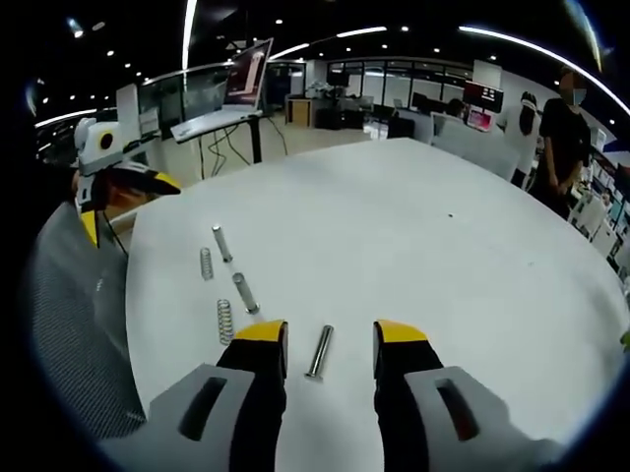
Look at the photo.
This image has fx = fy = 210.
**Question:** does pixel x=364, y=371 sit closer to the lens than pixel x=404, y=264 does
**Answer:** Yep

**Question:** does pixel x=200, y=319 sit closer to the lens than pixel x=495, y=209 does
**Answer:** Yep

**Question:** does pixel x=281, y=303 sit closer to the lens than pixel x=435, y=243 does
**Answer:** Yep

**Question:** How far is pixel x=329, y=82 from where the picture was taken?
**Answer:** Maybe 151.8in.

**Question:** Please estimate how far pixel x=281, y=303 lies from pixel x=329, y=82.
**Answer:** It comes to 199.5in.

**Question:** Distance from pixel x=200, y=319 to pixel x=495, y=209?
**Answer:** Close to 26.9in.

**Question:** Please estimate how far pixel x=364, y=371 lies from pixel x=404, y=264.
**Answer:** 6.4in

